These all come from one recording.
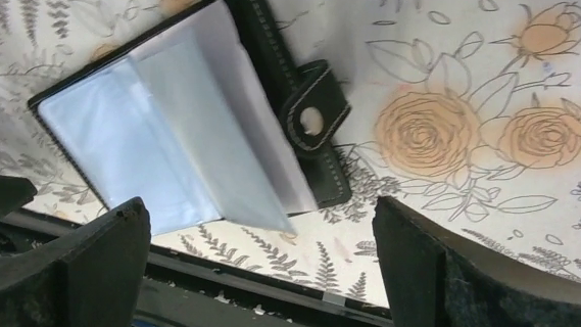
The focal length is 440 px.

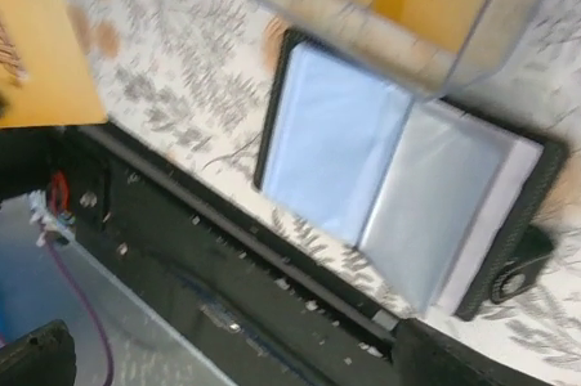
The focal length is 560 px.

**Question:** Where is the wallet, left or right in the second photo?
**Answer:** right

